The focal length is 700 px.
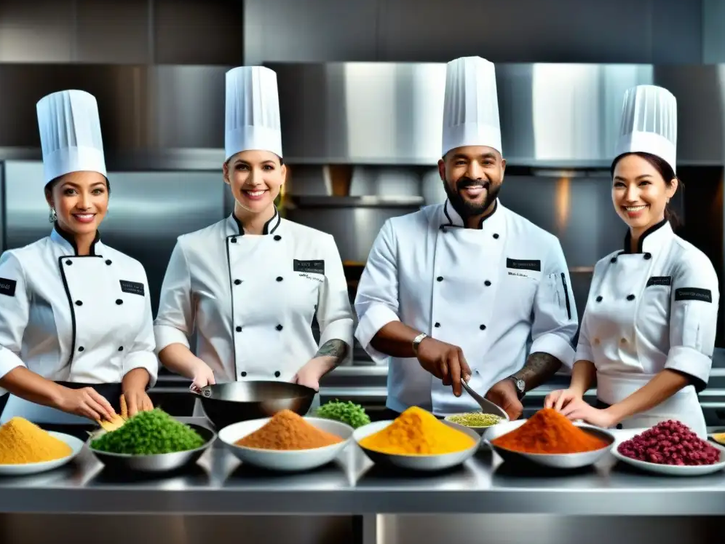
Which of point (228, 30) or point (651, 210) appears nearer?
point (651, 210)

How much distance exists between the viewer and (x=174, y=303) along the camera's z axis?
244 centimetres

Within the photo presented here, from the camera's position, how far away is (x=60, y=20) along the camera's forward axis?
4650 millimetres

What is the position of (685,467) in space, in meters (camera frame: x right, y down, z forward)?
(0.62, 0.38, 1.36)

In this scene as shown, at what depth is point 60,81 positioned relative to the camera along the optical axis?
4145 millimetres

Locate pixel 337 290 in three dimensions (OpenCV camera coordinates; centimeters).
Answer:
(-9, 6, 246)

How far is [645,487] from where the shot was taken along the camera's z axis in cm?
133

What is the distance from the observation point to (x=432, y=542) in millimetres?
1588

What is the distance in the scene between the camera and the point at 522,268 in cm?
242

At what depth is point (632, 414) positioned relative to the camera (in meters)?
1.88

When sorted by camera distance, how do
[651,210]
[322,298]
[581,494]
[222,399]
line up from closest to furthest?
[581,494] < [222,399] < [651,210] < [322,298]

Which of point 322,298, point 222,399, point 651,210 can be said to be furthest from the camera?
point 322,298

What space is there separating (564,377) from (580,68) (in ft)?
5.79

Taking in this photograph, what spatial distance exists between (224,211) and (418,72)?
54.6 inches

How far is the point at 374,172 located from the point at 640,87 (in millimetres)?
2203

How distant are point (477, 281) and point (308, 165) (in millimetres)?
2008

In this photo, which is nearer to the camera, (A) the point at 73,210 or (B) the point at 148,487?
(B) the point at 148,487

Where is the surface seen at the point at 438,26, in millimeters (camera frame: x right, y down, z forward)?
(471, -1518, 4344)

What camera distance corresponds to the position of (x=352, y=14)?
4.31 metres

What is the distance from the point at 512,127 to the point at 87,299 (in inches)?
105

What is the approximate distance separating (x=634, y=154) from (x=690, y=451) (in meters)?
1.00

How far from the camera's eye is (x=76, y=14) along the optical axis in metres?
4.66
